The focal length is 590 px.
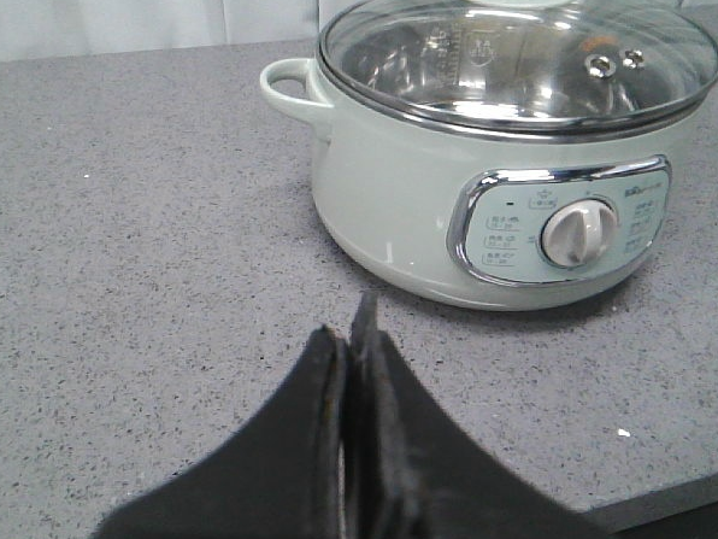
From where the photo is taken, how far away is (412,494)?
0.07 metres

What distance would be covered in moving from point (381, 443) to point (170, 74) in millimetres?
661

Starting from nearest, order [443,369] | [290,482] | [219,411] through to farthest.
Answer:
[290,482]
[219,411]
[443,369]

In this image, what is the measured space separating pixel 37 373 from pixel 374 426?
1.029 ft

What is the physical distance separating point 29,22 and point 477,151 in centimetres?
61.0

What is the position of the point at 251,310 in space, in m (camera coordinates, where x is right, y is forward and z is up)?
(-0.069, 0.382, -0.026)

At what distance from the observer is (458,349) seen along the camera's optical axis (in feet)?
1.18

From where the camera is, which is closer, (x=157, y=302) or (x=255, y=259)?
(x=157, y=302)

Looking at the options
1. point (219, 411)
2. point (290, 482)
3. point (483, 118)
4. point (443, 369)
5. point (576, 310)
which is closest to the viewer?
point (290, 482)

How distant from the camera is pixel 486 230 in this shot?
0.31 metres

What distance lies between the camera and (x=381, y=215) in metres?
0.34

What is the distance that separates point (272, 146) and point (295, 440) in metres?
0.49

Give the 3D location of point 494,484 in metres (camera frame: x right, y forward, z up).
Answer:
(0.015, 0.069, -0.024)

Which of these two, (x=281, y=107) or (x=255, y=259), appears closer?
(x=281, y=107)

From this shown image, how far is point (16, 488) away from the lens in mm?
291

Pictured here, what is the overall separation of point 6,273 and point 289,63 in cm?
24.1

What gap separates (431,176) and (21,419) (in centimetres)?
25.3

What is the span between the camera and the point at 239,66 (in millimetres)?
677

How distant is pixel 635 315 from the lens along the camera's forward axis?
37.9cm

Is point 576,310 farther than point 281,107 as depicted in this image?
Yes

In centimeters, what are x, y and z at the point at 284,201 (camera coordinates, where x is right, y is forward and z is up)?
(-6.0, 47.2, 5.4)

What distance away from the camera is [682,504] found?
300 millimetres

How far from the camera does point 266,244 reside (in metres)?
0.43
